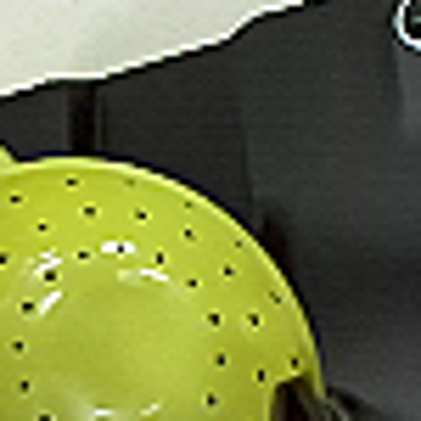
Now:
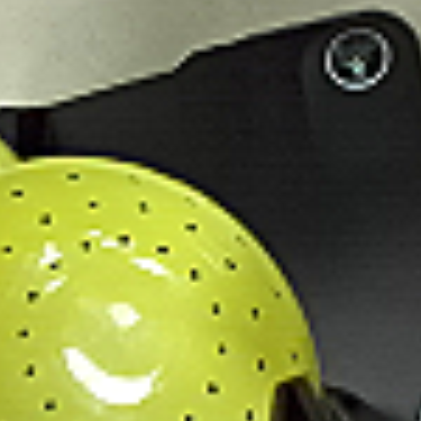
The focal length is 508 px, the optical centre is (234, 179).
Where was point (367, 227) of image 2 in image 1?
out of view
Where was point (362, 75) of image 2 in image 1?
out of view
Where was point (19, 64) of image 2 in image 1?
[60, 44]
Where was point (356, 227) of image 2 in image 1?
out of view
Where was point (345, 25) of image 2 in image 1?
out of view
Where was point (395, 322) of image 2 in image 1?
out of view
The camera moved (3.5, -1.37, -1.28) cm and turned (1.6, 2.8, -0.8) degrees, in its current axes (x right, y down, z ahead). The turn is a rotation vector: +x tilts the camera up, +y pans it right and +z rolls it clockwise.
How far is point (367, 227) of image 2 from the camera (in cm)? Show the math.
Match in image 1: out of view, so can't triangulate
Estimated depth ≈ 41.0 cm
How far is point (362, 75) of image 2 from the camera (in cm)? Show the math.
Match in image 1: out of view, so can't triangulate
Estimated depth ≈ 43.7 cm
